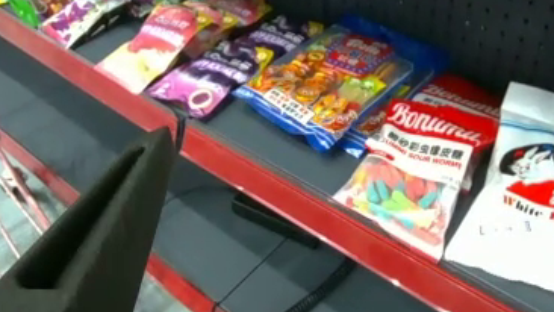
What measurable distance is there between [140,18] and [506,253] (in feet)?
2.272

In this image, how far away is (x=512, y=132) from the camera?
51.0cm

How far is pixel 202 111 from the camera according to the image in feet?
2.125

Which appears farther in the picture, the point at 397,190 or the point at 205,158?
the point at 205,158

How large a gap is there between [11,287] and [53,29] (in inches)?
33.45

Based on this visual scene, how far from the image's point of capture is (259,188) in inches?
23.42

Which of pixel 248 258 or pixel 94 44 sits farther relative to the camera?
pixel 248 258

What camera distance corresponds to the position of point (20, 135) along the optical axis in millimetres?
1300

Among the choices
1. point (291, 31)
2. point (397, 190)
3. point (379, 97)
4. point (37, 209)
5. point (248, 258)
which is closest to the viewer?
point (397, 190)

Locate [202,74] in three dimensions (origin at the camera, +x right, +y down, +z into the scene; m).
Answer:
(-0.098, -0.110, 0.698)

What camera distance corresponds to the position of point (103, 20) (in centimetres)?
84.7

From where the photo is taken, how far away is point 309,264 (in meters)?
0.950

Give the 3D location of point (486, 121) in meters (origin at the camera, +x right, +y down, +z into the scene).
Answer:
(0.237, -0.038, 0.537)

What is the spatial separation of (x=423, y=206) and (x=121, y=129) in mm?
952

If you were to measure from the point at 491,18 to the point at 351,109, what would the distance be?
0.707ft

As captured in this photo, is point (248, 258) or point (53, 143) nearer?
point (248, 258)

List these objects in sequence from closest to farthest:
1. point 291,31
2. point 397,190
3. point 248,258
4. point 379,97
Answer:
point 397,190
point 379,97
point 291,31
point 248,258

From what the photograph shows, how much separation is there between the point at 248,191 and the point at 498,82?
0.364 m

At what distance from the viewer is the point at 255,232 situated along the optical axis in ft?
3.334

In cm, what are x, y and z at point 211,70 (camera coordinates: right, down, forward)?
(-8.7, -11.8, 70.5)

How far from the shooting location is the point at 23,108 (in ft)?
4.506

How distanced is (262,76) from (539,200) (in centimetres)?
36.4

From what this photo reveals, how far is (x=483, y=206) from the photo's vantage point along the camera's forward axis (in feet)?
1.554
